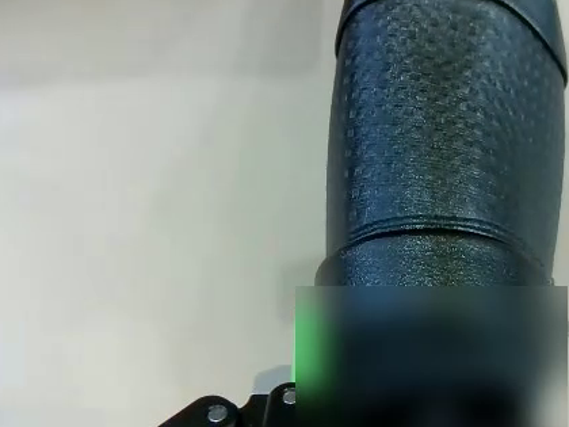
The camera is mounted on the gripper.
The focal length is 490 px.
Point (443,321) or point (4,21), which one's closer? point (443,321)
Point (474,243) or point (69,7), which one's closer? point (474,243)
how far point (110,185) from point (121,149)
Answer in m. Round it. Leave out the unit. 0.02
